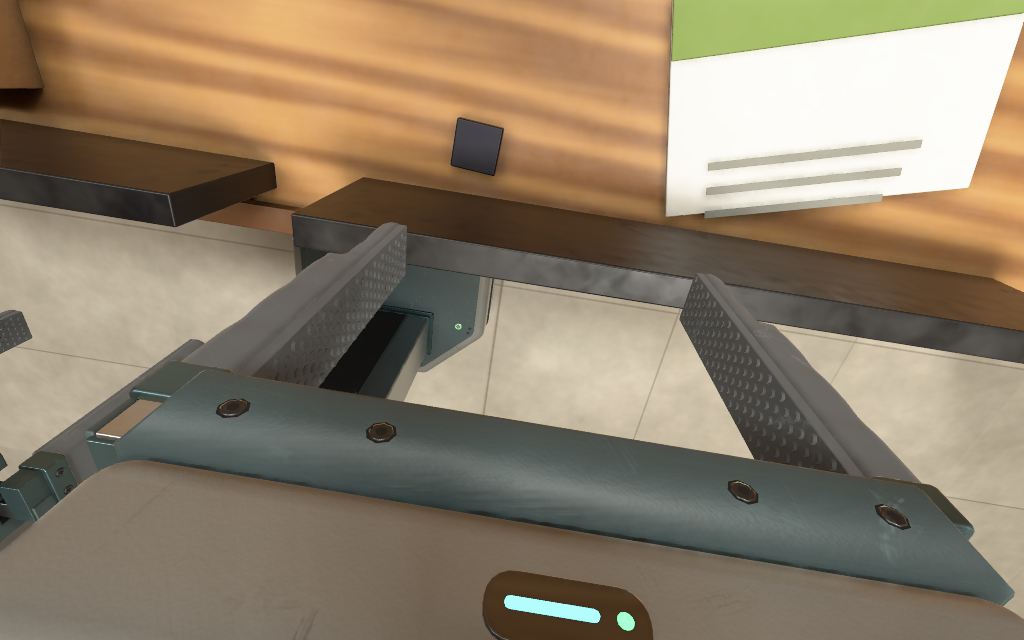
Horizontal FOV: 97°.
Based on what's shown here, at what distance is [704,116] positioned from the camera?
449 mm

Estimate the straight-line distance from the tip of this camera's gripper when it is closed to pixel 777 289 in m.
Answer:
0.264

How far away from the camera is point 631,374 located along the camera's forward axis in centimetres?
164.6

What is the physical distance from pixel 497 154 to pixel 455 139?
46 mm

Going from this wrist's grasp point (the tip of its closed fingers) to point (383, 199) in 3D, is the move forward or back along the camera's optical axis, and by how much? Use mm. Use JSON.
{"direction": "forward", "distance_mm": 236}

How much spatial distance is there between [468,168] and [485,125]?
4.7 cm

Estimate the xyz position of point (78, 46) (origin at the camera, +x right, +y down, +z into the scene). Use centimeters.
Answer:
(-45.0, -28.4, 47.0)

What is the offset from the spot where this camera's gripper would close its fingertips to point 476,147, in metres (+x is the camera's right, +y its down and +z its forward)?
(-0.053, -0.160, 0.269)

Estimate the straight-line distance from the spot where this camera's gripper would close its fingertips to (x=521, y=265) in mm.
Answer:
170

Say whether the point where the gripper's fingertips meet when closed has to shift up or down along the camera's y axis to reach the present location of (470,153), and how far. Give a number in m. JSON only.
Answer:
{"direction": "up", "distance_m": 0.154}

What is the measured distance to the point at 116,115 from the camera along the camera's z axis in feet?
1.639

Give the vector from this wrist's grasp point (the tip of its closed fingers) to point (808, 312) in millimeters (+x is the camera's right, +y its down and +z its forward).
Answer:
(230, 15, 169)

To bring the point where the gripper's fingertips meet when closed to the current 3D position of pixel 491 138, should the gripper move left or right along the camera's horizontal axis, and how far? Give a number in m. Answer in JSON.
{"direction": "left", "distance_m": 0.037}

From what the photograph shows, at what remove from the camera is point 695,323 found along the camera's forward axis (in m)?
0.190

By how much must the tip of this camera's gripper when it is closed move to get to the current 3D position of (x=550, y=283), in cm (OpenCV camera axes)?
(1.7, -0.9, 17.4)

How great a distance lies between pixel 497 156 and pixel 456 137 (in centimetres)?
4.6

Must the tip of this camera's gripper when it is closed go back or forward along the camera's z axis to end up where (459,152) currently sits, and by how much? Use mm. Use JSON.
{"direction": "forward", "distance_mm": 272}

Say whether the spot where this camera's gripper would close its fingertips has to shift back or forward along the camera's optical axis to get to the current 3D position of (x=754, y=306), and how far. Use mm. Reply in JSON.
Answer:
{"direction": "forward", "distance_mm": 170}

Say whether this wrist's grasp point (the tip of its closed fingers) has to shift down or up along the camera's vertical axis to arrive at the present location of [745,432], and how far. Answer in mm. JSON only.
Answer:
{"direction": "down", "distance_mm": 56}

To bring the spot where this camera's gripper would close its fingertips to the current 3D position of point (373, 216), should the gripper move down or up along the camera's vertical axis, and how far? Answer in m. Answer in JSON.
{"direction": "up", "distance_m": 0.068}
